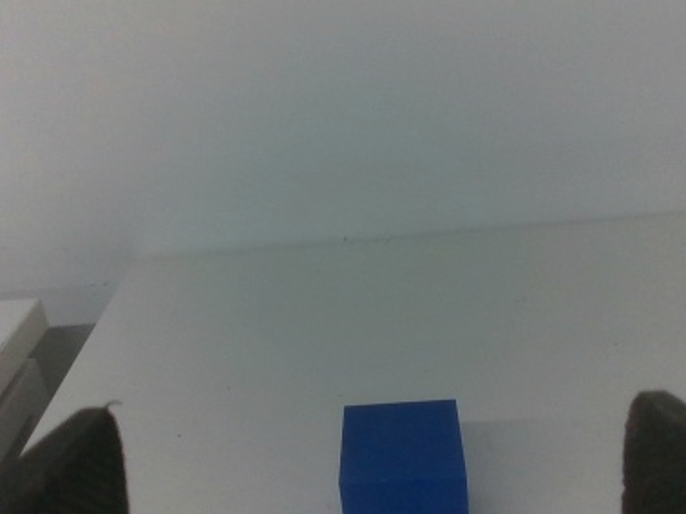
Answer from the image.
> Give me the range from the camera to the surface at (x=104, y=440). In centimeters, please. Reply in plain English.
The distance from the camera to the surface at (x=104, y=440) is 10.9 cm.
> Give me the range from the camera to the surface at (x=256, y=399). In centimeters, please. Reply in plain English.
The distance from the camera to the surface at (x=256, y=399) is 46.1 cm.
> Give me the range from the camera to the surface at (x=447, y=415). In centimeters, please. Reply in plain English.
The distance from the camera to the surface at (x=447, y=415) is 33.7 cm.
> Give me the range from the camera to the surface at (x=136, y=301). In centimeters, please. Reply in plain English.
The distance from the camera to the surface at (x=136, y=301) is 58.5 cm.
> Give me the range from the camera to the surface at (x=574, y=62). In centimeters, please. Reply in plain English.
The distance from the camera to the surface at (x=574, y=62) is 56.8 cm.
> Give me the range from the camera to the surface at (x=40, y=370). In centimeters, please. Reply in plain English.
The distance from the camera to the surface at (x=40, y=370) is 58.0 cm.
